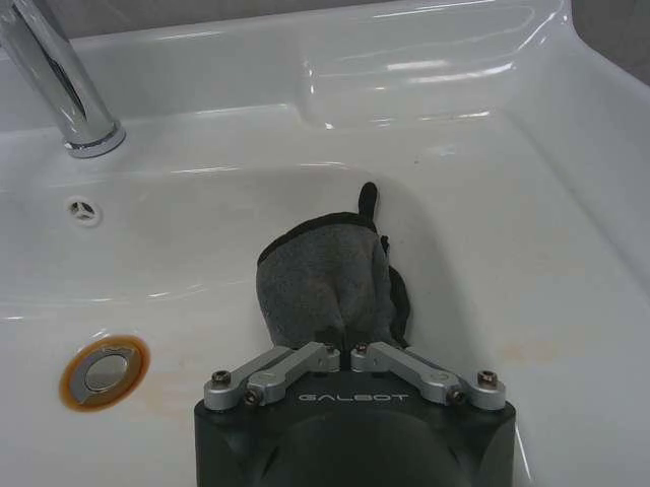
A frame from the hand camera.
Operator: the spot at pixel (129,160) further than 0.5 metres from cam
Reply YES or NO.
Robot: NO.
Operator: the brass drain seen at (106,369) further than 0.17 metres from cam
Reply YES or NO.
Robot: YES.
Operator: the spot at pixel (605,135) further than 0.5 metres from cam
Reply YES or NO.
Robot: NO.
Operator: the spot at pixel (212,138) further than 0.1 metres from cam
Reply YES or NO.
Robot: YES.
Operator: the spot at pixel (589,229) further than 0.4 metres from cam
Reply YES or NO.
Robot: NO.
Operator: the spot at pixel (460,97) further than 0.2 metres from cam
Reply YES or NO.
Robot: YES.
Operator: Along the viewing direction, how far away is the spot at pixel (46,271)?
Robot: Approximately 0.350 metres.
